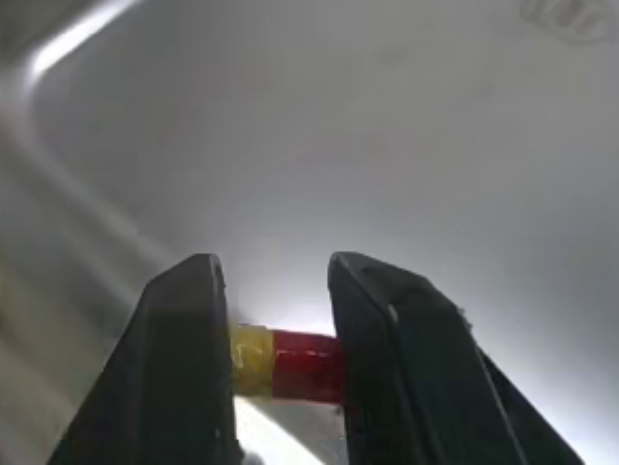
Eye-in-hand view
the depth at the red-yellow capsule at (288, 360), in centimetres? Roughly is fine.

9

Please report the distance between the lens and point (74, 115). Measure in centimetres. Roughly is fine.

18

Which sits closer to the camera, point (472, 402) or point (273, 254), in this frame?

point (472, 402)

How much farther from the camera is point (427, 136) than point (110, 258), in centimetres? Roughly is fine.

5

